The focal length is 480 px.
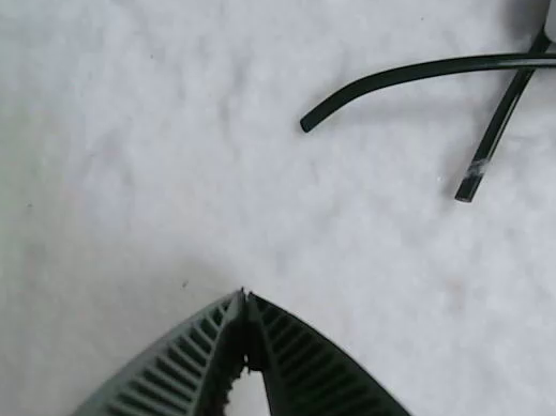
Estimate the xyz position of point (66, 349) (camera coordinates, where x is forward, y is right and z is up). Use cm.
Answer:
(14.2, -6.2, -4.2)

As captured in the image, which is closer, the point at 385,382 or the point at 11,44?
the point at 385,382

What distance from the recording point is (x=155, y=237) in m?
0.15

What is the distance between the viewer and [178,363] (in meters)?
0.10

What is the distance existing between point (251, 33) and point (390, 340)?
0.10 m

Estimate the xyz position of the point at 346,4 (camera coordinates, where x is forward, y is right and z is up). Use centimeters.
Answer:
(15.9, 2.2, 6.6)

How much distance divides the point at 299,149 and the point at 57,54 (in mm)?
87

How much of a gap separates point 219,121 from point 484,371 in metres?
0.11

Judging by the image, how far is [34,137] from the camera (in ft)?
0.51

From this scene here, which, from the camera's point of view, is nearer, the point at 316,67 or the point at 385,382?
the point at 385,382

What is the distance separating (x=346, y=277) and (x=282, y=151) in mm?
43

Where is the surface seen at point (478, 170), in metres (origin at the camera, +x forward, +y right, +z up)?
(0.144, 0.059, 0.011)

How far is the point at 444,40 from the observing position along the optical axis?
0.507 feet

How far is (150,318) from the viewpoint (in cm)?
14.2

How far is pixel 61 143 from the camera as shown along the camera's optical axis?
0.15m

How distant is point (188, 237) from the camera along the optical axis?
0.480 ft

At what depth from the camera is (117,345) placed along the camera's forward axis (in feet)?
0.46

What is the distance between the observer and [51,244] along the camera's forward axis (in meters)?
0.15

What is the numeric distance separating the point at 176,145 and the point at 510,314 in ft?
0.36

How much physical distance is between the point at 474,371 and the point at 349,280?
42 millimetres
